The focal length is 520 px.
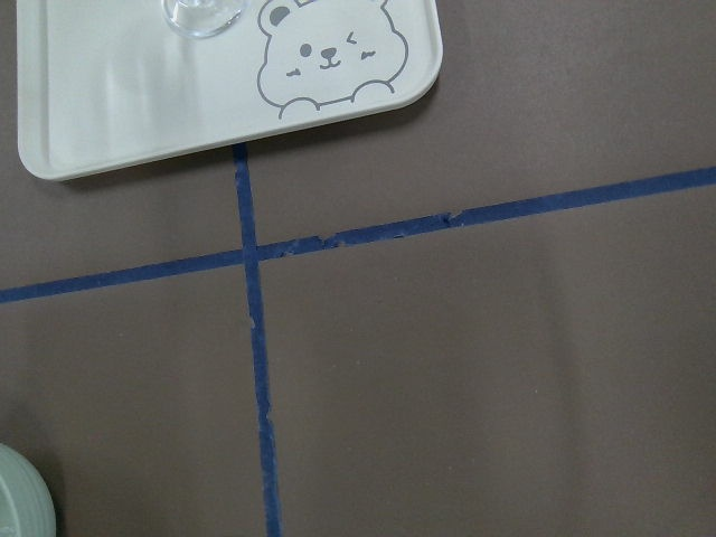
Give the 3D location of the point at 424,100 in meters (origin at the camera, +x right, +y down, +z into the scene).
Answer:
(0.042, -0.106, 0.330)

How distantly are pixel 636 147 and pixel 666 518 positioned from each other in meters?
0.205

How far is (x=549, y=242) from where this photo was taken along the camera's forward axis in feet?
0.996

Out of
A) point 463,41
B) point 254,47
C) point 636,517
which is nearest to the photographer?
point 636,517

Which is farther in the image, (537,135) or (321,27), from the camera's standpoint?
(321,27)

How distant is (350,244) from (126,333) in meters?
0.167

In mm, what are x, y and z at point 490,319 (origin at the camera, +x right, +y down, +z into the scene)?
(77, 31, 305)

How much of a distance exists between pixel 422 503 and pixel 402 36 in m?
0.290

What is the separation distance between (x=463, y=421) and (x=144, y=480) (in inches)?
8.27

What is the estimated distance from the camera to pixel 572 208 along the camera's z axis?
0.303 m

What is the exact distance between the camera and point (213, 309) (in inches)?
13.49

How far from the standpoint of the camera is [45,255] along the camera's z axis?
37.6cm

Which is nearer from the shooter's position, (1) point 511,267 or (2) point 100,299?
(1) point 511,267

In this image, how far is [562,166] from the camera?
1.009ft

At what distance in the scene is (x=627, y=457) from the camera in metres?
0.281

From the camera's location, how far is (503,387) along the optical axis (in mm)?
299

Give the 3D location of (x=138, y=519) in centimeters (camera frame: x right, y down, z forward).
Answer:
(-14.4, 16.4, 33.5)

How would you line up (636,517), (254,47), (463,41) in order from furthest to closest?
(254,47), (463,41), (636,517)

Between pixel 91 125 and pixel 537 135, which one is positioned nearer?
pixel 537 135

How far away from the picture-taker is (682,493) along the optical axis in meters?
0.273

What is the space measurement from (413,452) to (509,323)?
95mm

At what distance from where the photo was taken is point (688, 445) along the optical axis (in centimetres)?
27.6
